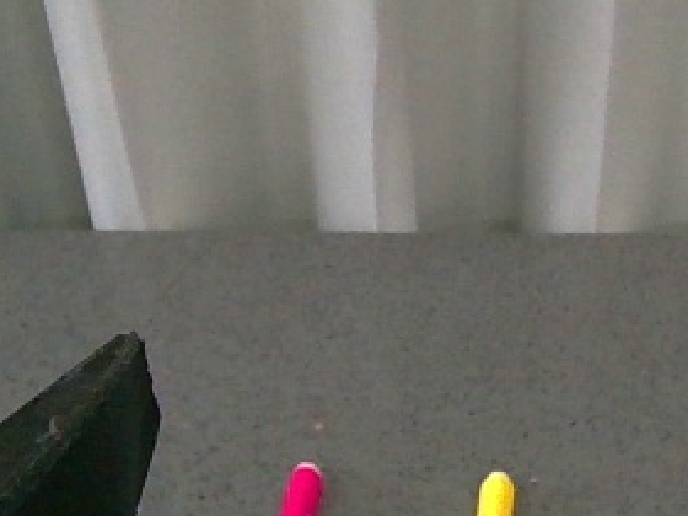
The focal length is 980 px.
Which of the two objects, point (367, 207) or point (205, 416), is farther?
point (367, 207)

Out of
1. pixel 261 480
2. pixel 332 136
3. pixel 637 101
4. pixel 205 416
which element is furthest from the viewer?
pixel 332 136

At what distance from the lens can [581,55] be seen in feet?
1.846

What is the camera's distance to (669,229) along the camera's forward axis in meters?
0.670

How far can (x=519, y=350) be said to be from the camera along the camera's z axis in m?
0.543

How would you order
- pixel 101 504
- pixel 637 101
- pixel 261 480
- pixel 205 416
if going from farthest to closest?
pixel 637 101 → pixel 205 416 → pixel 261 480 → pixel 101 504

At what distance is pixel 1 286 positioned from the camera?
632 millimetres

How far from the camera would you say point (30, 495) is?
82 millimetres

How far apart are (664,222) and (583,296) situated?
0.125 m

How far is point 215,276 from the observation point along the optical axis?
62.5 centimetres

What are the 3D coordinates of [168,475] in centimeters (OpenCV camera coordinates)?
(-8.2, 10.2, 49.1)

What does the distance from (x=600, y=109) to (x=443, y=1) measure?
4.55 inches

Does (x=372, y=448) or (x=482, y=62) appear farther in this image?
(x=482, y=62)

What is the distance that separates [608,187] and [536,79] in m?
0.084

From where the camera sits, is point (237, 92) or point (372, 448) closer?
point (372, 448)

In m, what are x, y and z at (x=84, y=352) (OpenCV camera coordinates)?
(-0.143, 0.051, 0.574)

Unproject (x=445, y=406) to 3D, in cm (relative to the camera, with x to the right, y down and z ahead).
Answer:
(5.3, 7.6, 51.1)

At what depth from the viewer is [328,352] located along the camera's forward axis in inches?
21.86

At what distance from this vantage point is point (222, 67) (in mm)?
640

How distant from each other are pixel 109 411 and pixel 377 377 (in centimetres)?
44.5

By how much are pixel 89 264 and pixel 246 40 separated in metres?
0.174

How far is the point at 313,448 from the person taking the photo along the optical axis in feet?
1.628

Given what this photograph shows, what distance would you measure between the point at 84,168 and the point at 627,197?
357 mm
